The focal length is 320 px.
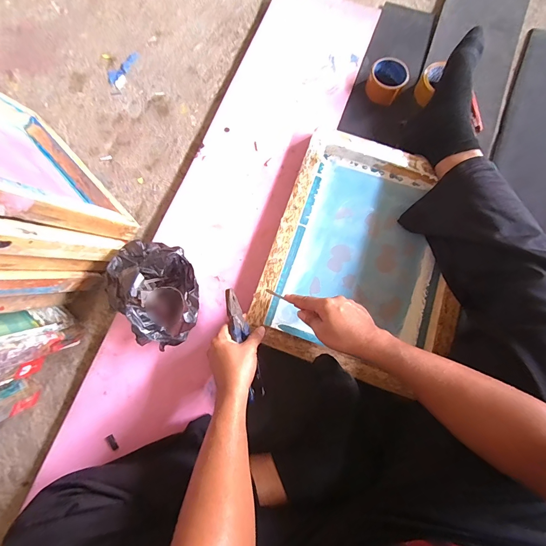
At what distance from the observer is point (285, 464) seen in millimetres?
502

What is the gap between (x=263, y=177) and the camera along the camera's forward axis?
683mm

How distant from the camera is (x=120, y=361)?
0.588 metres

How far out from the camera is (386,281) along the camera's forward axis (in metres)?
0.633

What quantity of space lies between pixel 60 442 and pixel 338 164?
0.744 m

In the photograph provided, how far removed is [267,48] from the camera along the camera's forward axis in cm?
76.0

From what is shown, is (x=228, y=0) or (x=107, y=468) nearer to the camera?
(x=107, y=468)

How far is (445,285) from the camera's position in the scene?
0.607 m

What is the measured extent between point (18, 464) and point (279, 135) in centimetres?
79.9

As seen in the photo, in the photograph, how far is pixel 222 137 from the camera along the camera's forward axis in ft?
2.294

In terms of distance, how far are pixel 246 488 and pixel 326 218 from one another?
0.488 meters

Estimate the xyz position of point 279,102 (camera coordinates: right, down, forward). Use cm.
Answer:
(1.4, -39.0, 72.8)

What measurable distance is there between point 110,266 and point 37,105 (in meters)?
0.473

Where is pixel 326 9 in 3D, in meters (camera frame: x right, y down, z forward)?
(0.131, -0.643, 0.776)

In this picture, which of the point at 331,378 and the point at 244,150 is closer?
the point at 331,378

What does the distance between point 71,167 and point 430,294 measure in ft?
2.522

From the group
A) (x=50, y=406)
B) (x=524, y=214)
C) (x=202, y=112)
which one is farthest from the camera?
(x=202, y=112)

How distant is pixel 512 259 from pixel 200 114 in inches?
26.71

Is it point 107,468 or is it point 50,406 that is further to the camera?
point 50,406

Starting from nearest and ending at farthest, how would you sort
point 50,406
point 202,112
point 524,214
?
point 524,214, point 50,406, point 202,112

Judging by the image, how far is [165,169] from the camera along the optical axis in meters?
0.702

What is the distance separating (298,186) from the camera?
64.1 centimetres

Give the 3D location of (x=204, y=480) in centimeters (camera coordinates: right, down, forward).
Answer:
(-7.9, 23.8, 36.5)
